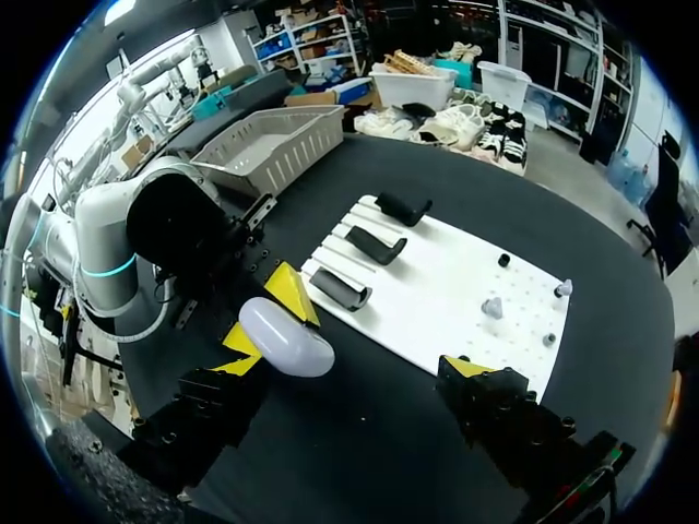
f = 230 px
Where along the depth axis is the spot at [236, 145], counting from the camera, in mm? 511 millimeters
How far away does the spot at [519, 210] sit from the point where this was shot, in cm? 25.7 centimeters
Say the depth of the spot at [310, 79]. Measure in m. 2.459 meters
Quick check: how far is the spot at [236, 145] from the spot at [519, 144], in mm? 929 millimeters
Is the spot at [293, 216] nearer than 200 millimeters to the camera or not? no
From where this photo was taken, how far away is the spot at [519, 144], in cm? 57.0 centimeters
